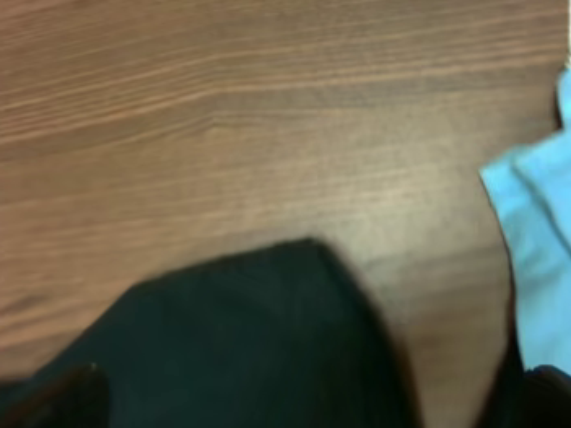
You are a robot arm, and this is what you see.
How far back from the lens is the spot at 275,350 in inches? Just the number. 11.0
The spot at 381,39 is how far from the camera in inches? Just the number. 11.2
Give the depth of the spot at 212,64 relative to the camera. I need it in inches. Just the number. 12.0
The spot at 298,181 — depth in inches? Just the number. 11.3
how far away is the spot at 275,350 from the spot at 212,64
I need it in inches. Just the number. 6.5
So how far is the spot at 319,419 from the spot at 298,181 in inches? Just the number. 4.9
